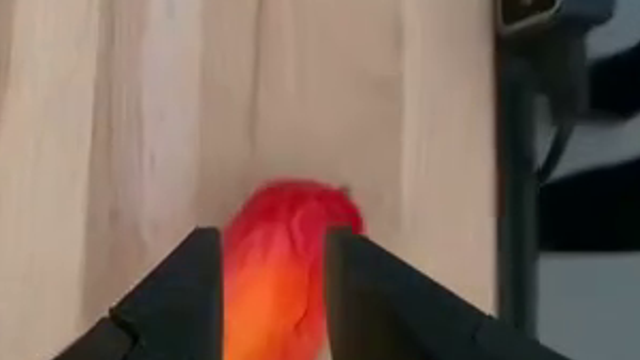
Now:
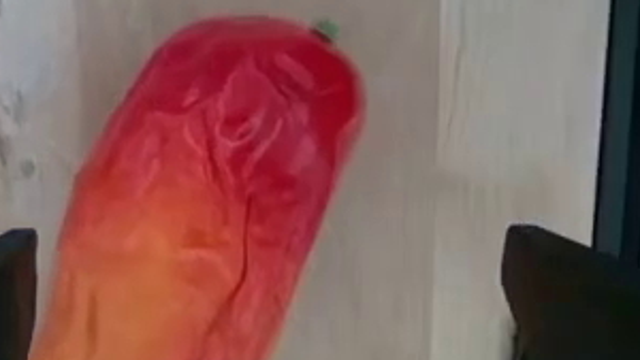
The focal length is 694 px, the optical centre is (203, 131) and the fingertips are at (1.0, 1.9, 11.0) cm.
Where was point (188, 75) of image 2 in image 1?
[278, 204]
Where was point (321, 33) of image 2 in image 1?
[343, 192]
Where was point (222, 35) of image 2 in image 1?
[293, 186]
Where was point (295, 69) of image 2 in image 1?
[332, 207]
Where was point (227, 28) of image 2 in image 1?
[295, 183]
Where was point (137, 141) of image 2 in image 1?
[252, 235]
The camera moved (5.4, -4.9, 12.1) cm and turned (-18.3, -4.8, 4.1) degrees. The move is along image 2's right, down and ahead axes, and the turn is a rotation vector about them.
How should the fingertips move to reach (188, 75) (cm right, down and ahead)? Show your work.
Match in image 1: (278, 204)
Lens distortion: small
Corrected for the turn = (278, 204) rotated by (18.3, 4.8, -4.1) degrees = (337, -29)
Parallax in x = 337 − 188 = 149 px
Pixels from centre = 337 − 203 = 134 px
Depth = (focal length × move right − pixels from centre × move ahead) / parallax = (694 × 5.4 − 134 × 12.1) / 149 = (3747.6 − 1621.4) / 149 = 2126.2 / 149 = 14.3 cm
Right of the camera = (x − centre x) × depth / focal length = (188 − 203) × 14.3 / 694 = -0.3 cm
Down from the camera = (y − centre y) × depth / focal length = (75 − 131) × 14.3 / 694 = -1.2 cm
Offset = (right, down, depth) − fingertips = (-0.3, -1.2, 14.3) − (1.0, 1.9, 11.0) = (-1.3, -3.1, 3.3) cm
Between the fingers? no
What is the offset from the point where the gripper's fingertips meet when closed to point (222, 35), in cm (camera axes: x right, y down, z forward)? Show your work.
Match in image 1: (293, 186)
Lens distortion: small
Corrected for the turn = (293, 186) rotated by (18.3, 4.8, -4.1) degrees = (352, -49)
Parallax in x = 352 − 222 = 130 px
Pixels from centre = 352 − 203 = 149 px
Depth = (focal length × move right − pixels from centre × move ahead) / parallax = (694 × 5.4 − 149 × 12.1) / 130 = (3747.6 − 1802.9) / 130 = 1944.7 / 130 = 15.0 cm
Right of the camera = (x − centre x) × depth / focal length = (222 − 203) × 15.0 / 694 = 0.4 cm
Down from the camera = (y − centre y) × depth / focal length = (35 − 131) × 15.0 / 694 = -2.1 cm
Offset = (right, down, depth) − fingertips = (0.4, -2.1, 15.0) − (1.0, 1.9, 11.0) = (-0.6, -4.0, 4.0) cm
Between the fingers? no
